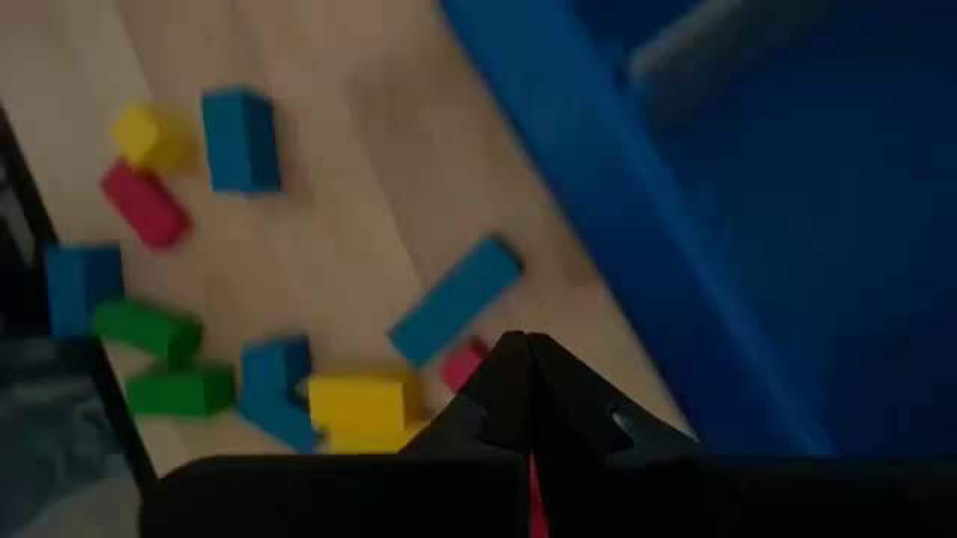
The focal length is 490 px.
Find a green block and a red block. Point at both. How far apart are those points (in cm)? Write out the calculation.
Green block: pixel (160, 331), depth ~ 31.0 cm
Red block: pixel (151, 209), depth ~ 31.9 cm
Difference in the image plane ~ 8.0 cm
Depth difference = 31.9 - 31.0 = 0.9 cm
Straight-line distance = sqrt(difference in the image plane**2 + depth difference**2) = sqrt(8.0**2 + 0.9**2) = 8.1 cm
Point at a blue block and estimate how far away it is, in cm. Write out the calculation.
Pixel: (486, 269)
Edges: (404, 353), (507, 250)
Span in the image = sqrt((507 - 404)**2 + (353 - 250)**2) = 146 px
Physical span ~ 8.8 cm
Distance = focal length * physical span / span in the image = 490 * 8.8 / 146 = 29.5 cm
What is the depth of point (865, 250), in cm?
25.1
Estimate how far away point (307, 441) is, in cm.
30.7
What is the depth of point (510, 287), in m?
0.293
